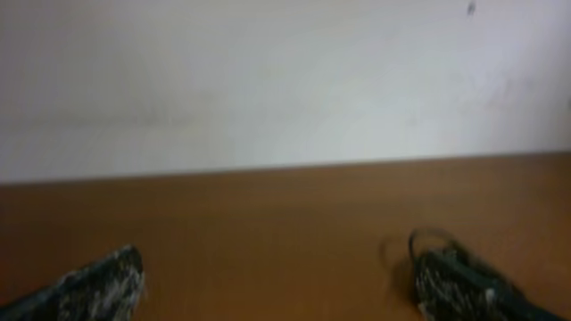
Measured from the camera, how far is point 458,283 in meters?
0.08

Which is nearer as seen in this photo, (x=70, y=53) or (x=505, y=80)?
(x=70, y=53)

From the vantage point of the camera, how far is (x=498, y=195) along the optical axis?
0.57m

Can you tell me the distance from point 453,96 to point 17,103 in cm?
88.2

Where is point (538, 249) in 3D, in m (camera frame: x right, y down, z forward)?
(0.389, 0.135, 0.442)

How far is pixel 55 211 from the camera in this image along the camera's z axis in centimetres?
50.7

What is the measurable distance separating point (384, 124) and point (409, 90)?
0.09 metres

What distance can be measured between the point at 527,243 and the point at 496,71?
0.39 m

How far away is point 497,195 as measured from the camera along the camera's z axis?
57.5cm

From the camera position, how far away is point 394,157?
2.309ft

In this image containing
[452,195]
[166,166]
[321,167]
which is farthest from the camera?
[321,167]

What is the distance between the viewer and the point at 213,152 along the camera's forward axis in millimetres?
626

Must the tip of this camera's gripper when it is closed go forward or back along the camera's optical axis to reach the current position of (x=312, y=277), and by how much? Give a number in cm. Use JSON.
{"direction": "forward", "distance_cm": 29.3}

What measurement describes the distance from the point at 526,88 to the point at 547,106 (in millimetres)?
91

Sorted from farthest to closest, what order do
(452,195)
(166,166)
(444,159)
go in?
(444,159) > (166,166) > (452,195)

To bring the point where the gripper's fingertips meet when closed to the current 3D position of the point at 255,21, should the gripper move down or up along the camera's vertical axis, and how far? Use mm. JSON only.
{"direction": "up", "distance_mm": 288}

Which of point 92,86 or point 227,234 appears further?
point 92,86

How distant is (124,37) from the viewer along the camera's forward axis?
503 mm

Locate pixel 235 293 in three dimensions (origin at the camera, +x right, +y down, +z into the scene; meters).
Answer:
(-0.064, 0.167, 0.364)

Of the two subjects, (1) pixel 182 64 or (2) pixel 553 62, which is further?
(2) pixel 553 62

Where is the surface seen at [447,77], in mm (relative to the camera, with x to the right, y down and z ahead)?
(353, -185, 630)

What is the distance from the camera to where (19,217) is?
1.618ft

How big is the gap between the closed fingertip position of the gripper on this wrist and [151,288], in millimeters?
348

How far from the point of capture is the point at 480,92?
65.9 cm

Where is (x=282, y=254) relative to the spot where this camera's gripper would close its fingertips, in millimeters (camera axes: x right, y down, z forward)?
(-5, 103, 330)

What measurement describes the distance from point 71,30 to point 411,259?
2.172 ft

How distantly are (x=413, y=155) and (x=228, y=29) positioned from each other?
0.51 m
